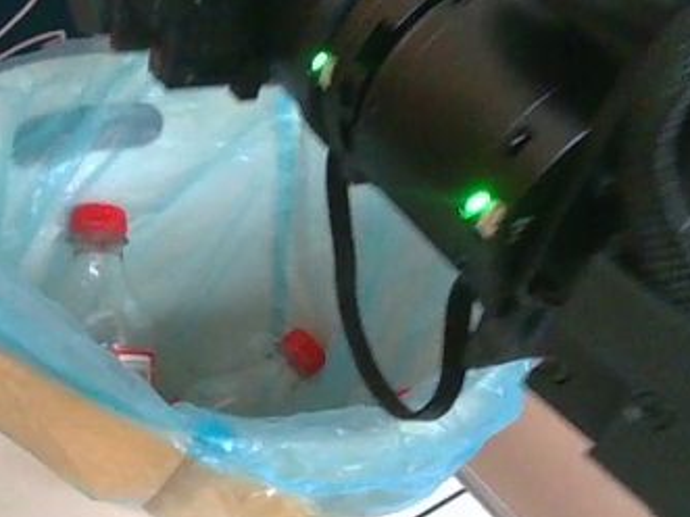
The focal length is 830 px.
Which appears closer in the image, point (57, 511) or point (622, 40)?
point (622, 40)

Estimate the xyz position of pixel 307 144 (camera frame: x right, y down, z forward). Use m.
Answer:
(-0.021, -0.062, 0.459)

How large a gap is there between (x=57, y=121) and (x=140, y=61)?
53mm

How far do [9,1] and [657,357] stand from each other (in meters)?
0.406

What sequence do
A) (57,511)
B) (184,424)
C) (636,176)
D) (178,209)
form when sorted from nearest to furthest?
(636,176), (184,424), (57,511), (178,209)

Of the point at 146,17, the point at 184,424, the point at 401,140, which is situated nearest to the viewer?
the point at 401,140

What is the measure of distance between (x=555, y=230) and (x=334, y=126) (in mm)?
64

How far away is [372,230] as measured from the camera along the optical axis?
0.452 m

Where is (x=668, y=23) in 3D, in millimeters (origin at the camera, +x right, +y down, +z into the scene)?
(51, -37, 134)

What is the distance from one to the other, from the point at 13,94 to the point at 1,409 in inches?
7.47

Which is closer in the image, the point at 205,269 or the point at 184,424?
the point at 184,424

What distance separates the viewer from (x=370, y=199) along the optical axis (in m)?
0.450

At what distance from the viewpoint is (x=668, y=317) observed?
125mm

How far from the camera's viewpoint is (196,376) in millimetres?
518

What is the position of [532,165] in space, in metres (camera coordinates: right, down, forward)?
(0.033, -0.016, 0.149)

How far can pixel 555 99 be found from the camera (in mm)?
151

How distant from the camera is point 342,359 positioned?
47.8cm

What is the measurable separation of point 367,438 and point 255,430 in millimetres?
37

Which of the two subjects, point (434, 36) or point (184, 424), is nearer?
point (434, 36)

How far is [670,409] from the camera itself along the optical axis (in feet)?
0.416

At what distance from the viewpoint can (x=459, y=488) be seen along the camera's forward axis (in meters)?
0.650

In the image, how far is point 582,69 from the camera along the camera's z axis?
0.155 m

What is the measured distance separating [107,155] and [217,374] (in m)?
0.156
